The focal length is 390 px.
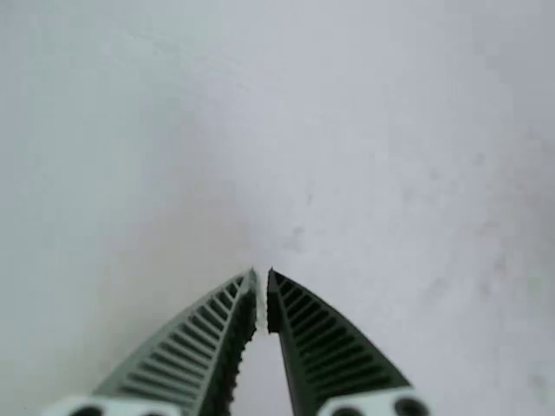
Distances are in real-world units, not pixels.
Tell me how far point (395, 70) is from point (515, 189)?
86mm

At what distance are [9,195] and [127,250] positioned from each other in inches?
3.69

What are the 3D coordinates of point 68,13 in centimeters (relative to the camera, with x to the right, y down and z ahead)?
(-15.1, -13.8, 28.0)

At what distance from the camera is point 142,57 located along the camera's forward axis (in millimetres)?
253

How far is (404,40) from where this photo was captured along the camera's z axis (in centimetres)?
21.9

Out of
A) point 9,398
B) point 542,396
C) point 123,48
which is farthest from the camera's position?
point 123,48

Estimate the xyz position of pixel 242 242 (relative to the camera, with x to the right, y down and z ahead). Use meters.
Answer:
(-0.019, 0.018, 0.200)

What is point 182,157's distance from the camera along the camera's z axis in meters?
0.22

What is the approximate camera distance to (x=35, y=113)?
257 mm

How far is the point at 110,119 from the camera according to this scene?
0.797ft

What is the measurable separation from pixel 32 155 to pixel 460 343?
0.857 ft

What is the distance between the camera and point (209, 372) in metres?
0.09

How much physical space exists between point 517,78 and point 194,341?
7.90 inches

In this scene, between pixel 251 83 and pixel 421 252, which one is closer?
pixel 421 252

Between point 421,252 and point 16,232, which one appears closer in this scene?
point 421,252

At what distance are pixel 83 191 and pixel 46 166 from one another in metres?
0.03

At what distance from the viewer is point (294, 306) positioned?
0.11 m

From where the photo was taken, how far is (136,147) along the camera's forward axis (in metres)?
0.23

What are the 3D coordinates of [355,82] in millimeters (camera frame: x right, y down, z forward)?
(42, -68, 216)

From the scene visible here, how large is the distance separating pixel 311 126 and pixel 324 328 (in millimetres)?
134

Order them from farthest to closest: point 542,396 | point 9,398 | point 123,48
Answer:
point 123,48, point 9,398, point 542,396

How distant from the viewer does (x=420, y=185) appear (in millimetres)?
191
